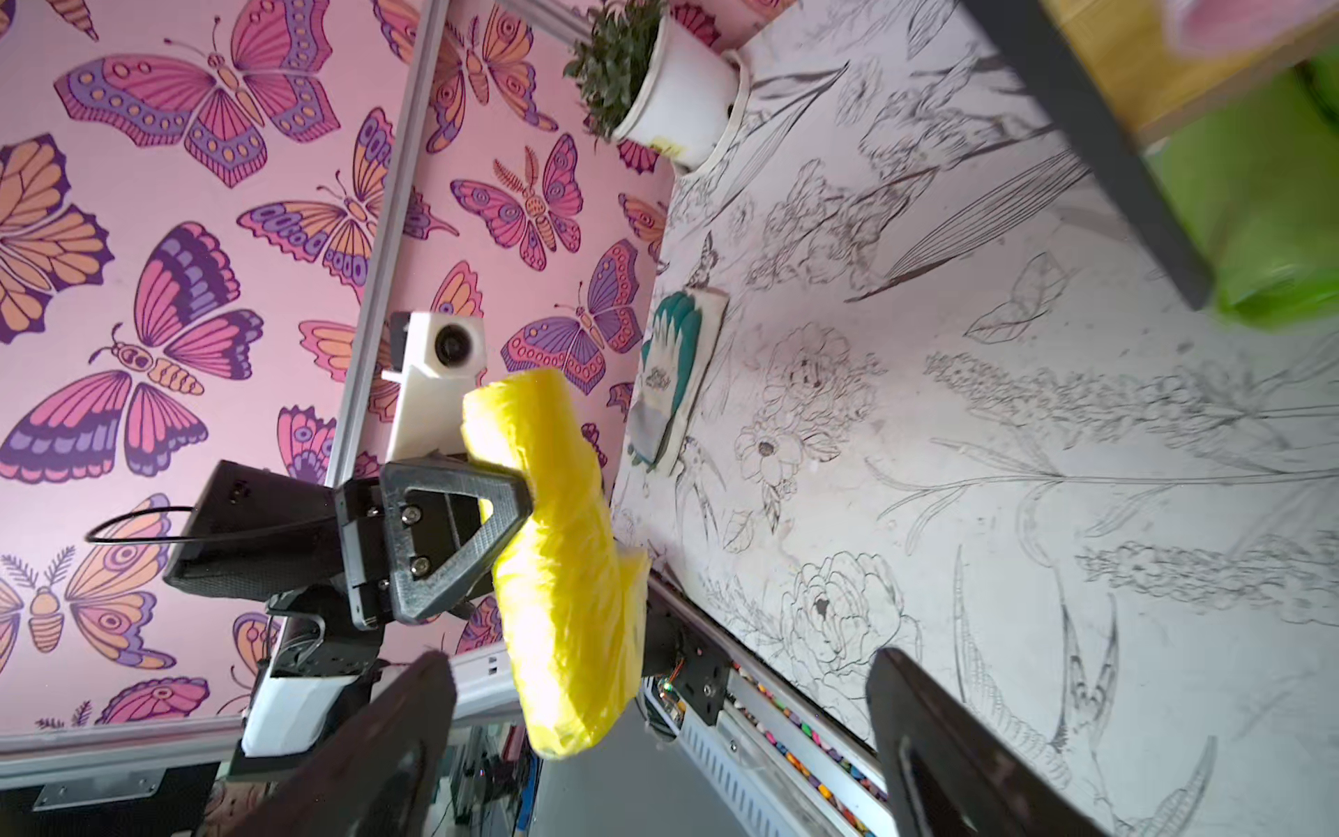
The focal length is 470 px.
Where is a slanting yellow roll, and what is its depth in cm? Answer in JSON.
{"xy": [569, 582], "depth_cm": 18.7}
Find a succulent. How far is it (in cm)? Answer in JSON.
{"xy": [611, 62], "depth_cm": 57.1}
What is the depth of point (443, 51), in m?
0.669
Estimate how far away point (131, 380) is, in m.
0.549
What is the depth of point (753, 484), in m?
0.506
